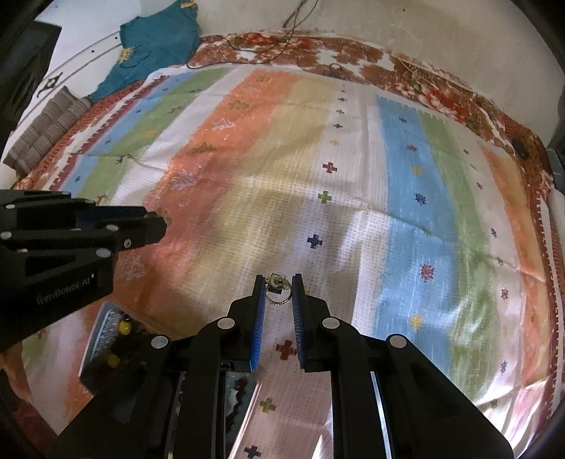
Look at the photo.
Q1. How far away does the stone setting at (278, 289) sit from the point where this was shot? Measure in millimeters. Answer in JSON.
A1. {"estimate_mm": 121}

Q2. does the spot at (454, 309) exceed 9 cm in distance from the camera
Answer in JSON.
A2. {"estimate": true}

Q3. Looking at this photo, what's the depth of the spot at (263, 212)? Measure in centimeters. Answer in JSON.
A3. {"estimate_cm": 24.8}

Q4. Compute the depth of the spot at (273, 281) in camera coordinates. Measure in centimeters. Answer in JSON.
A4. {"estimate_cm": 12.2}

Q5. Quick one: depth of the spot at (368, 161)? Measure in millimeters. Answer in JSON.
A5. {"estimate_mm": 293}

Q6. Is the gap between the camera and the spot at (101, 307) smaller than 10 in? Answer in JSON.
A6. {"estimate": true}

